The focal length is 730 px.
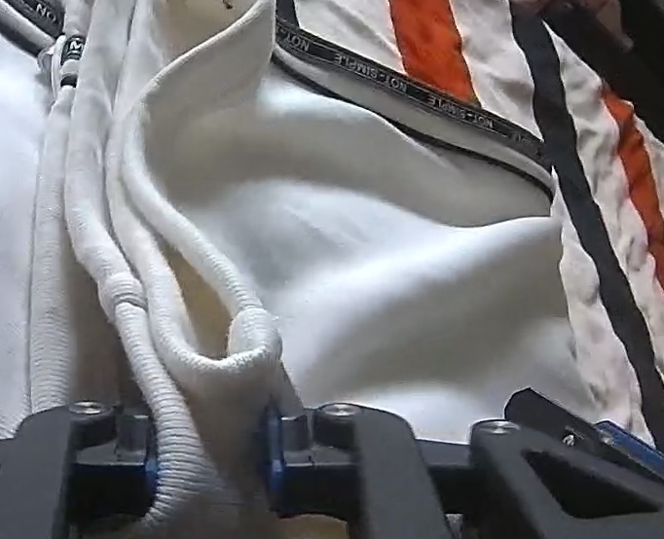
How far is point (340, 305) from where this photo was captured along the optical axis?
0.246m

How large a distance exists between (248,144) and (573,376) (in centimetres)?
22.6

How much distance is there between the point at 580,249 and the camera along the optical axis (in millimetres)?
587

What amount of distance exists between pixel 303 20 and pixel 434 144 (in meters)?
0.141

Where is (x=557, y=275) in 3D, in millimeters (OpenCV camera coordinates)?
(128, 5, 396)

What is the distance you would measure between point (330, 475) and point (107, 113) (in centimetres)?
13.6

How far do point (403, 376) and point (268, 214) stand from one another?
7.7 cm

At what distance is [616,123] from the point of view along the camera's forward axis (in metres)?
0.881

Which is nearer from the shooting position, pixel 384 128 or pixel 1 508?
pixel 1 508

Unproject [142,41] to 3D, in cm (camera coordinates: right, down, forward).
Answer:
(-6.0, -7.3, 21.8)

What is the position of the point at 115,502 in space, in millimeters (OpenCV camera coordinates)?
(-30, 34, 97)

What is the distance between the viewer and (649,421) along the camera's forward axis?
1.669ft

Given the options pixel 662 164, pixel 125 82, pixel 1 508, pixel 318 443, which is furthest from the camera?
pixel 662 164

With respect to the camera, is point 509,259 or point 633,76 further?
point 633,76

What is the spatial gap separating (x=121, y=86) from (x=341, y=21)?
315mm

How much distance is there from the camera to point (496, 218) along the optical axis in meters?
0.372

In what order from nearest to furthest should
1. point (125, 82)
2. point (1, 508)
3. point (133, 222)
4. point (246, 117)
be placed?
point (1, 508) → point (133, 222) → point (125, 82) → point (246, 117)

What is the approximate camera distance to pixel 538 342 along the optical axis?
1.176 ft

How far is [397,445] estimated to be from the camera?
0.099 m

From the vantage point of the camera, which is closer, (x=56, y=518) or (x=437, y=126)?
(x=56, y=518)

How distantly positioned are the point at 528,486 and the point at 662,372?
594 mm

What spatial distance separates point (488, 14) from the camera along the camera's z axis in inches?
29.34

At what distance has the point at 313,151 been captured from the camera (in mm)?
288
